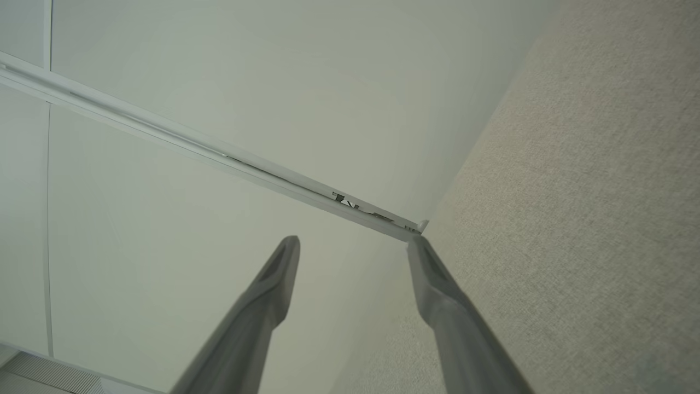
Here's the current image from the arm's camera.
Prompt: More than 800 millimeters between the camera and pixel [377, 92]? Reply YES or NO.
Response: NO

Prompt: More than 200 millimeters between the camera and pixel [437, 318]? Reply YES or NO.
Response: NO

Prompt: More than 400 millimeters between the camera and pixel [295, 43]? Reply YES or NO.
Response: YES

Prompt: More than 71 millimeters between the camera and pixel [639, 355]? Reply YES or NO.
Response: YES

Prompt: More than 200 millimeters between the camera and pixel [648, 347]? Reply YES or NO.
Response: NO

Prompt: More than 2000 millimeters between the camera and pixel [62, 218]? Reply YES or NO.
Response: NO

Prompt: Tell me how far into the scene pixel [458, 146] sits, measured from the camera. Tell me briefly.
Response: Close to 691 millimeters.

